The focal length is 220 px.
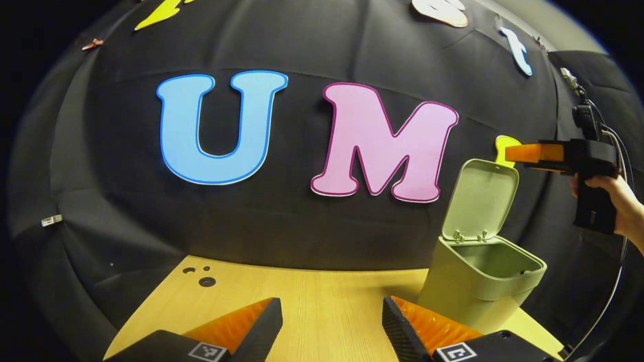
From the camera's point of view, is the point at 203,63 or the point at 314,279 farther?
the point at 314,279

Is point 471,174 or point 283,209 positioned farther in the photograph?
point 283,209

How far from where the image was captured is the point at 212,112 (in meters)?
0.442

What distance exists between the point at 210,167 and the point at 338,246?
416 millimetres

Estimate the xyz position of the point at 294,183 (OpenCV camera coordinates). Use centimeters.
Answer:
(-6.6, 0.5, 52.1)

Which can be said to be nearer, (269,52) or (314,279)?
(269,52)

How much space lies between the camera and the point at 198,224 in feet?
1.748

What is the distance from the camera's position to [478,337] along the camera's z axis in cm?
5.5

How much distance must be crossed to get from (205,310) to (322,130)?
56.8 centimetres

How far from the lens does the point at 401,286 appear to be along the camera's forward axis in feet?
1.892

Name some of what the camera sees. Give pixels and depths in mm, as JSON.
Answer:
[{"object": "black cloth wall", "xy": [275, 225], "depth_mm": 554}, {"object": "bin", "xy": [482, 279], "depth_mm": 225}, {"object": "table", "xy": [330, 356], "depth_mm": 305}]

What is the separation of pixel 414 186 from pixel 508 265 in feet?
1.123

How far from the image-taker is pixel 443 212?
0.570 meters

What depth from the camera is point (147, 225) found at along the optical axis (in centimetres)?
50.5

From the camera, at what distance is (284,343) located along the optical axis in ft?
1.092

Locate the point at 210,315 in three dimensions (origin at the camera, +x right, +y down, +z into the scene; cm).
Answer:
(-27.3, 35.1, 38.0)

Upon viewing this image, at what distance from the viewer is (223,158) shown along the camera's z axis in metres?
0.475

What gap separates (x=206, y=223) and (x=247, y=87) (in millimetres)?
408
